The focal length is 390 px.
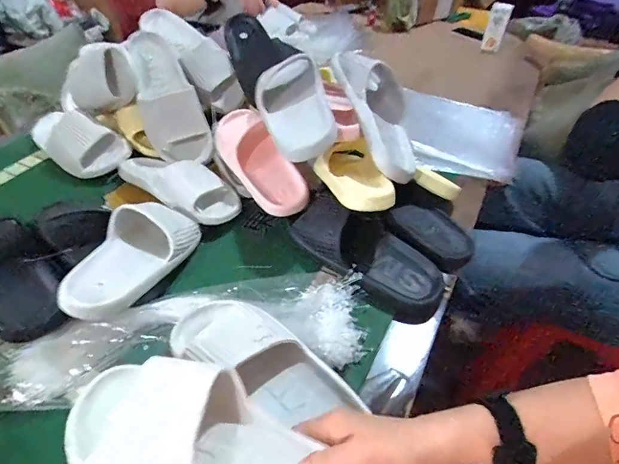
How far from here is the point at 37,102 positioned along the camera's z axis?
1.13m

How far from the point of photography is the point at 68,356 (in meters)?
0.46

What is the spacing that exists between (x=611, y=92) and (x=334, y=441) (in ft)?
2.37

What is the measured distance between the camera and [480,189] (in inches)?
30.05

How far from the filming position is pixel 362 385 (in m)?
0.45

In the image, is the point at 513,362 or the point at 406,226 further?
the point at 513,362

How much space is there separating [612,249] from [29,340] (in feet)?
2.94

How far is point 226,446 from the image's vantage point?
12.29 inches

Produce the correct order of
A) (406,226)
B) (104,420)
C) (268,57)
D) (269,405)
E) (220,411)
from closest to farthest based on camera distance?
(104,420), (220,411), (269,405), (406,226), (268,57)

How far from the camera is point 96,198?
695 mm

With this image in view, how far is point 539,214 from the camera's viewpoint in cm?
82.5

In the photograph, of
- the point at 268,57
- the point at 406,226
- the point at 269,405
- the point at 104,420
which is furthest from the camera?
the point at 268,57

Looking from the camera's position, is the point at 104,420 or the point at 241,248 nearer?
the point at 104,420

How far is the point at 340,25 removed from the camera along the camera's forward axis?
137.0 centimetres

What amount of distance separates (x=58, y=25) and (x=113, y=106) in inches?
74.52

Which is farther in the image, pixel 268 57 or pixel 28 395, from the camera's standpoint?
pixel 268 57

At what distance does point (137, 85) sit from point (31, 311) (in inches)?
17.47

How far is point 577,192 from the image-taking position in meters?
0.77

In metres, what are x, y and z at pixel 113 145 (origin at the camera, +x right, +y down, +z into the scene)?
(-0.366, -0.163, 0.730)

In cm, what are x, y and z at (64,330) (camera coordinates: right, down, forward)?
(-30.1, 12.1, 48.0)

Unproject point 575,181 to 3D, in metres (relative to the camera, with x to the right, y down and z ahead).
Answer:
(0.524, -0.099, 0.767)

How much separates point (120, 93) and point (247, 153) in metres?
0.32

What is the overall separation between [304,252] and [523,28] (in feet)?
3.73
